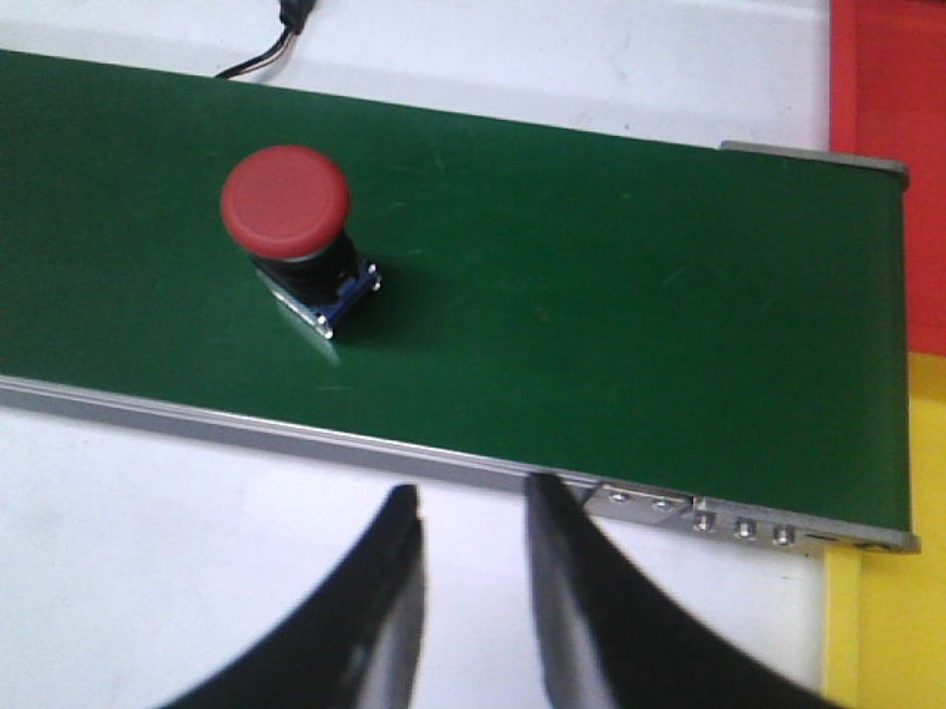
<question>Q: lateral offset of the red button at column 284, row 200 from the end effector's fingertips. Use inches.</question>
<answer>For the red button at column 284, row 200: 2.2 inches to the left.</answer>
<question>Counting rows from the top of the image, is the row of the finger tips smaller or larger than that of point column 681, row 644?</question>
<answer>The row number is smaller for the finger tips.</answer>
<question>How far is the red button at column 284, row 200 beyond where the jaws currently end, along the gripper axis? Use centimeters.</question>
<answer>Estimated 10.8 centimeters.</answer>
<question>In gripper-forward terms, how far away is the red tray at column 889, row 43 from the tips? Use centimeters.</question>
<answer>Still 34.6 centimeters.</answer>
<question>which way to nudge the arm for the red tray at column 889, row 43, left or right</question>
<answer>My answer: right.</answer>
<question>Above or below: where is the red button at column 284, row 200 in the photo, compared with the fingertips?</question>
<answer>The red button at column 284, row 200 appears above the fingertips in the photo.</answer>
